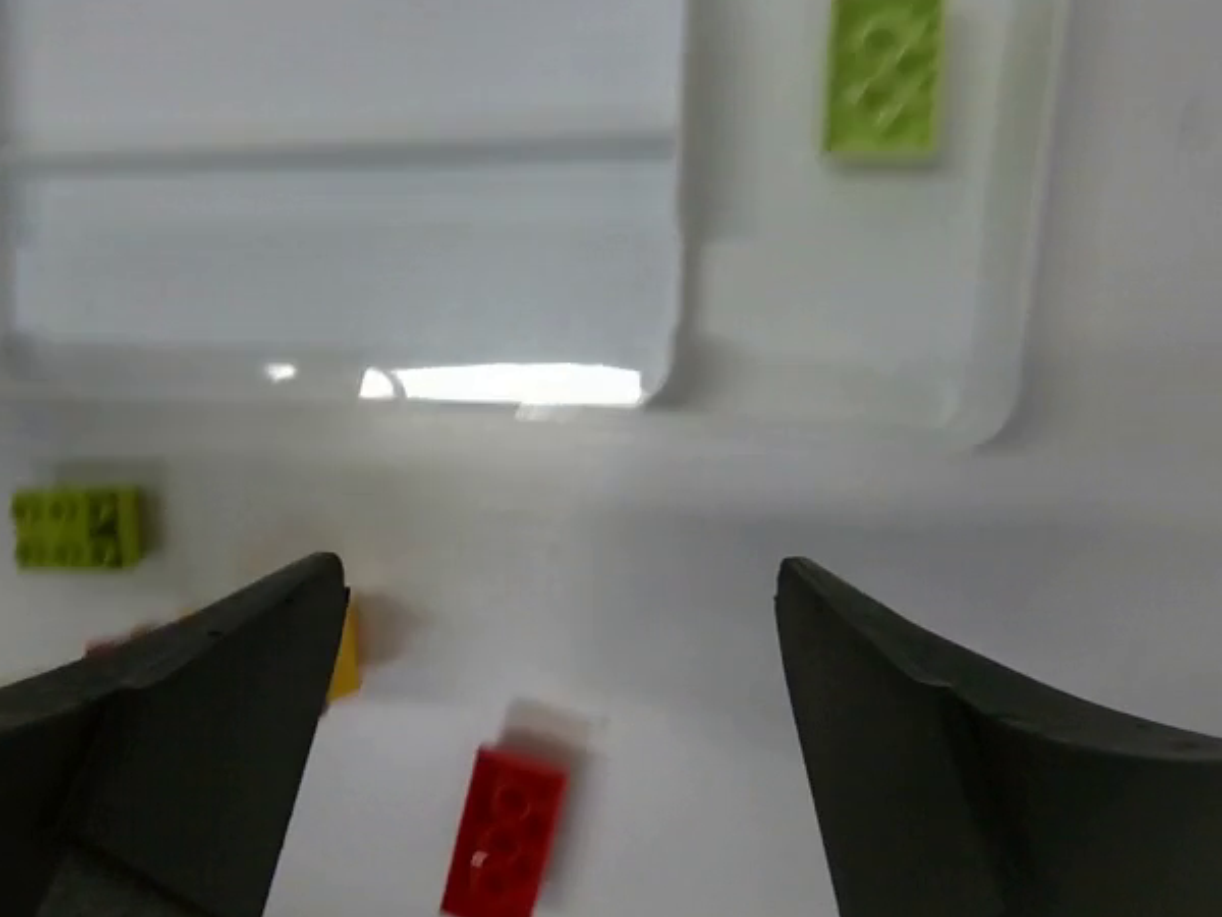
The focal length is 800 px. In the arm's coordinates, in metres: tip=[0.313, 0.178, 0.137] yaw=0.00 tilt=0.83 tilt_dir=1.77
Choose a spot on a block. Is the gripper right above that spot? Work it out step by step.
Block: pixel (518, 791)
Where the gripper would land: (651, 505)
Gap right in the image ≈ -0.042 m
Gap up in the image ≈ -0.095 m
Image right, in the arm's axes = (cos(yaw), sin(yaw)) = (cos(0.00), sin(0.00)) = (1.000, 0.000)
Image up, in the arm's axes = (-sin(yaw), cos(yaw)) = (0.000, 1.000)
Move = gap right × image right + gap up × image up = -0.042 × (1.000, 0.000) + (-0.095) × (0.000, 1.000) = (-0.042, -0.095) m
Goal = tip + move = (0.313, 0.178) + (-0.042, -0.095) = (0.271, 0.083) m
Distance to move = √((-0.042)² + (-0.095)²) = 0.104 m
Lined up (within 0.02 m)? 0.104 ≥ 0.02, so no
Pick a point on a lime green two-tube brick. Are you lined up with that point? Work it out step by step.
Lime green two-tube brick: pixel (889, 29)
Where the gripper would land: (651, 505)
Gap right in the image ≈ 0.069 m
Gap up in the image ≈ 0.136 m
Image right, in the arm's axes = (cos(yaw), sin(yaw)) = (cos(0.00), sin(0.00)) = (1.000, 0.000)
Image up, in the arm's axes = (-sin(yaw), cos(yaw)) = (0.000, 1.000)
Move = gap right × image right + gap up × image up = 0.069 × (1.000, 0.000) + 0.136 × (0.000, 1.000) = (0.069, 0.136) m
Goal = tip + move = (0.313, 0.178) + (0.069, 0.136) = (0.382, 0.314) m
Distance to move = √(0.069² + 0.136²) = 0.153 m
Lined up (within 0.02 m)? 0.153 ≥ 0.02, so no
